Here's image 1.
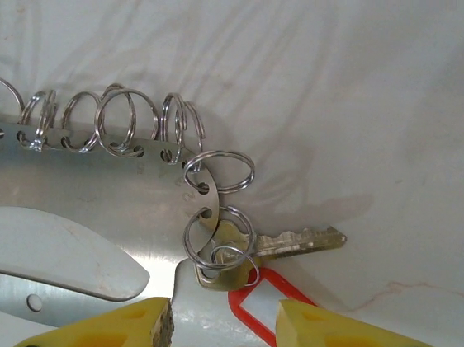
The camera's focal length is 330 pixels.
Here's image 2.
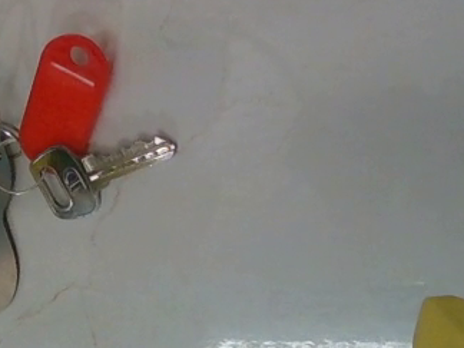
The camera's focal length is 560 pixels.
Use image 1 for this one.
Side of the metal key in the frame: right.
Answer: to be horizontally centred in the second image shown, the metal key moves right.
